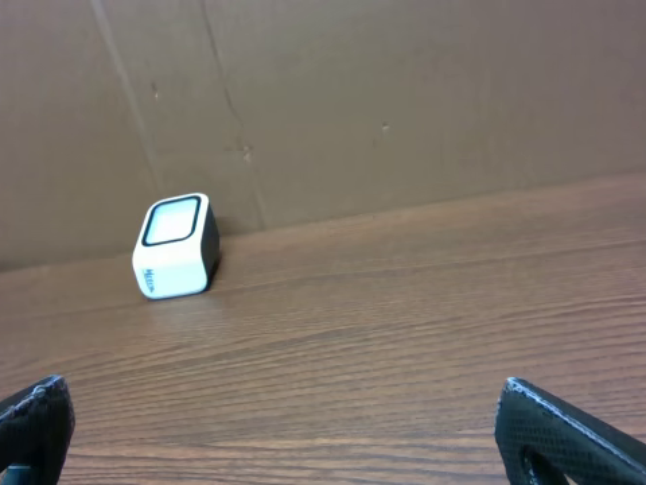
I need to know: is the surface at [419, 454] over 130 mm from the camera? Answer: yes
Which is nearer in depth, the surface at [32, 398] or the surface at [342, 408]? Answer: Going with the surface at [32, 398].
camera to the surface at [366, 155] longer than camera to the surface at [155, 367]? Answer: yes
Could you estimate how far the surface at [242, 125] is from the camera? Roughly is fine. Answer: Looks like 590 mm.
